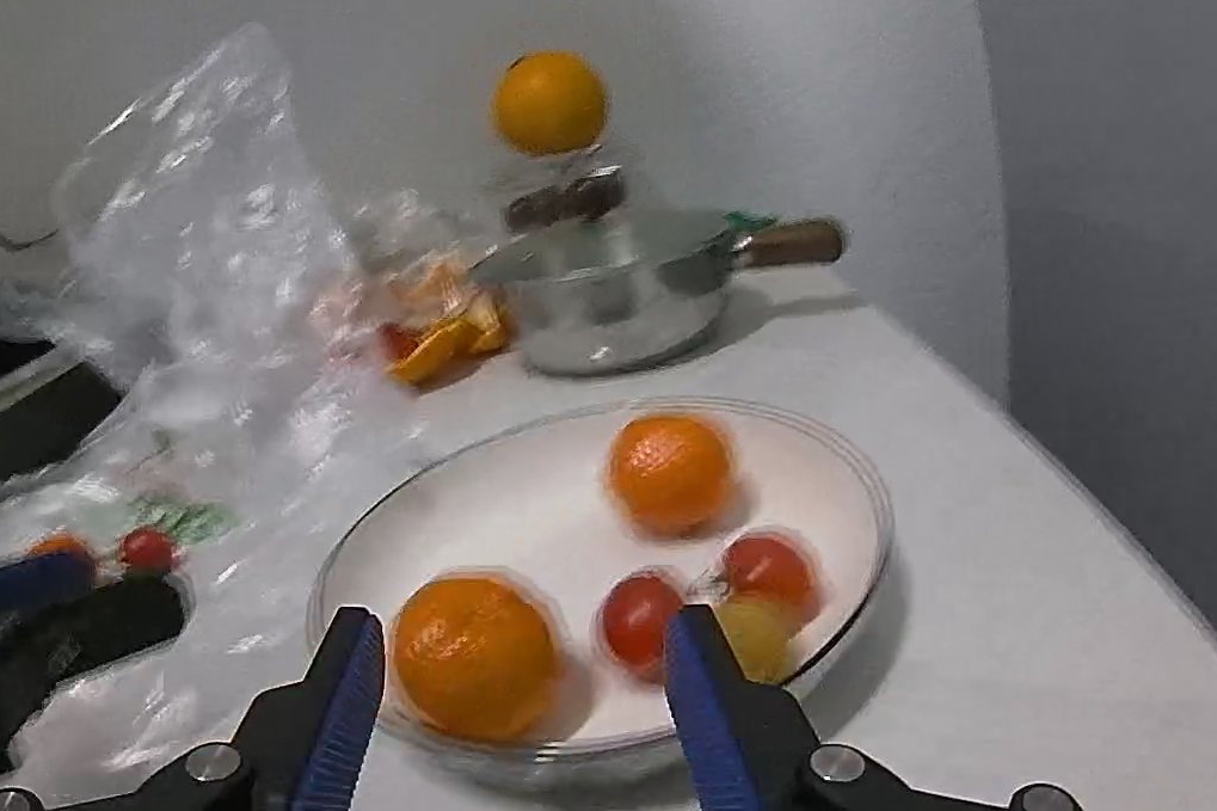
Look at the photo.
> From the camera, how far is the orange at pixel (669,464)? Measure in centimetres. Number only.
23.1
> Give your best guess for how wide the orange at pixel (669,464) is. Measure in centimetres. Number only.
4.2
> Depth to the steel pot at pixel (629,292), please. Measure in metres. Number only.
0.390
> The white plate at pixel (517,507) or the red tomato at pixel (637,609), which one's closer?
red tomato
